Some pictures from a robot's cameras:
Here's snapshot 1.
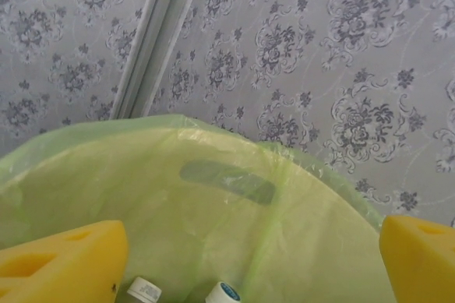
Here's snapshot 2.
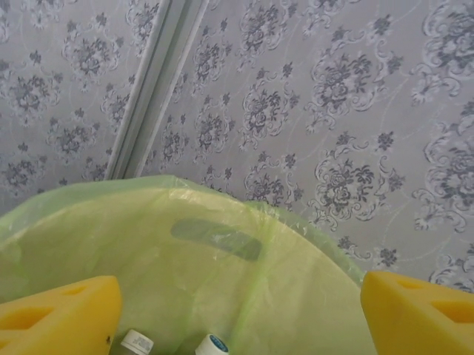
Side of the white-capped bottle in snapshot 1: left.
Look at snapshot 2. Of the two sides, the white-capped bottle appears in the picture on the left.
